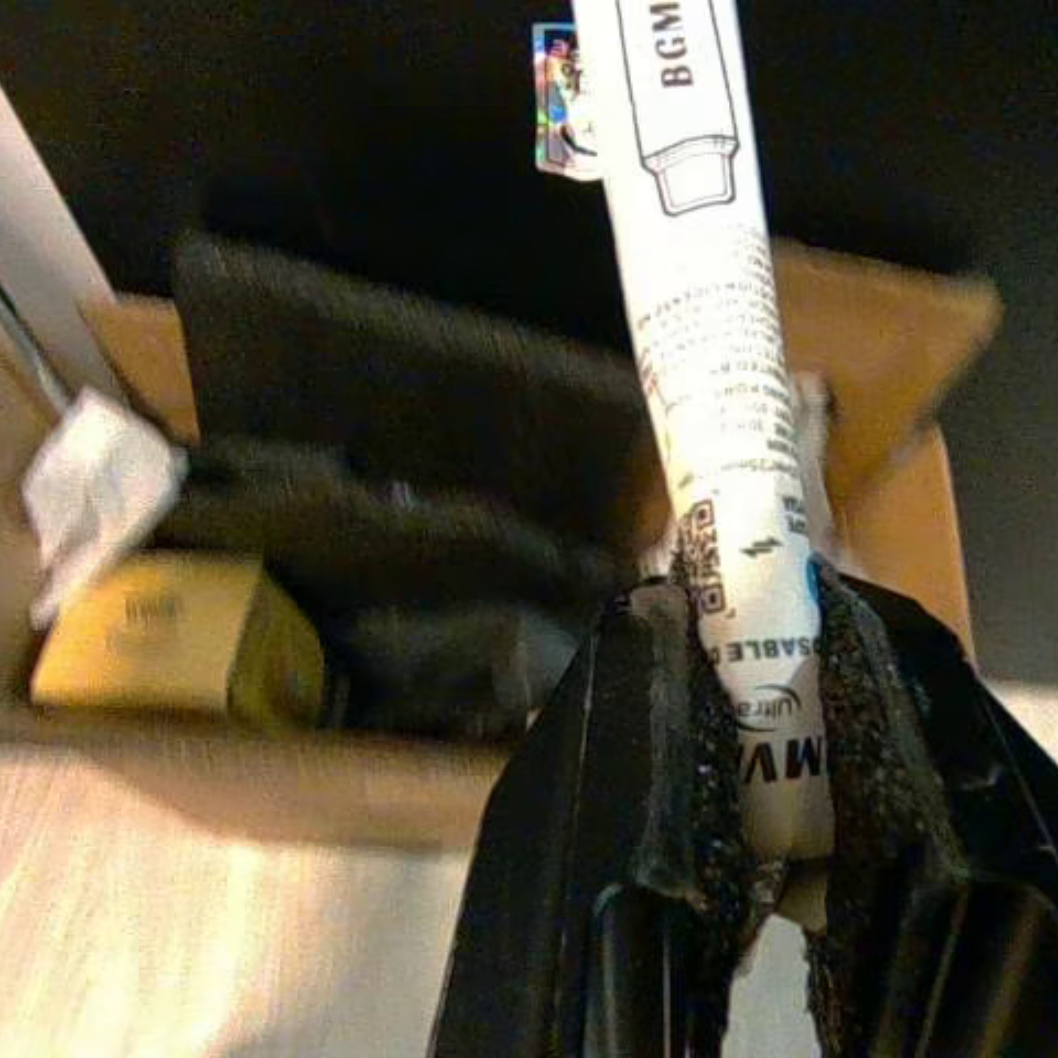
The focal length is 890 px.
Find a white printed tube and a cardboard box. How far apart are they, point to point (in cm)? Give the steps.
White printed tube: pixel (677, 148), depth ≈ 10.9 cm
Cardboard box: pixel (887, 331), depth ≈ 37.3 cm
Offset in the image plane ≈ 10.2 cm
Depth offset = 37.3 − 10.9 = 26.4 cm
Total distance = √(offset in the image plane² + depth offset²) = √(10.2² + 26.4²) = 28.3 cm
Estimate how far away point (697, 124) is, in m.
0.109
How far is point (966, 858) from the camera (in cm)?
6.1
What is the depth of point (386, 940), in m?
0.670
